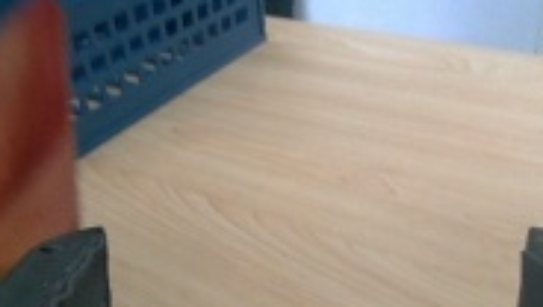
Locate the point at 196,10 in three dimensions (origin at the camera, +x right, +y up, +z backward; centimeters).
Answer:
(-5.3, 9.9, -46.4)

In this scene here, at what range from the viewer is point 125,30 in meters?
0.409

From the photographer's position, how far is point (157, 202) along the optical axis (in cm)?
34.6

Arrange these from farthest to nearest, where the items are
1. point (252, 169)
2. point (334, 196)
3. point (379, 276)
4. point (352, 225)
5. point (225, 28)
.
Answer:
point (225, 28) > point (252, 169) > point (334, 196) > point (352, 225) > point (379, 276)

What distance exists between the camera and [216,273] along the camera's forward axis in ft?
0.956

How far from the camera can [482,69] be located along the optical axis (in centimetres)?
47.1

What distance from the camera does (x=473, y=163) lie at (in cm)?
36.0

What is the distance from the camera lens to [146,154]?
0.392 m

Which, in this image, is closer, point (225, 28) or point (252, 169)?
point (252, 169)

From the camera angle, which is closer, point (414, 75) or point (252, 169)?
point (252, 169)

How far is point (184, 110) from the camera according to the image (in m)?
0.443

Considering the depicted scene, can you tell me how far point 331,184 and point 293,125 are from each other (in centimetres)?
7.4

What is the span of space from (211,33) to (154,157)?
0.442 ft

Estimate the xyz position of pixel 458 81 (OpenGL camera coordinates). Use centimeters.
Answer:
(13.0, 4.9, -45.7)

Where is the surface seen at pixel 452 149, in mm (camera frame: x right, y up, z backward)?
(105, 2, -377)

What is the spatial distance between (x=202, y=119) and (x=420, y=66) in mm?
168

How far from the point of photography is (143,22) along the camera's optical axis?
421 millimetres

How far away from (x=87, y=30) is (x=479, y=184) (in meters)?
0.238

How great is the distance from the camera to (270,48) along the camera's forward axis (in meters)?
0.530

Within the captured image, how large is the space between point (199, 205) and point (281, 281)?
0.258 ft

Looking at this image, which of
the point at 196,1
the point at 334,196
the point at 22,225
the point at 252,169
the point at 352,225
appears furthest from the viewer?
the point at 196,1

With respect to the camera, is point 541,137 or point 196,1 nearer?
point 541,137

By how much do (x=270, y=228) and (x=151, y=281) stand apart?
0.065 m
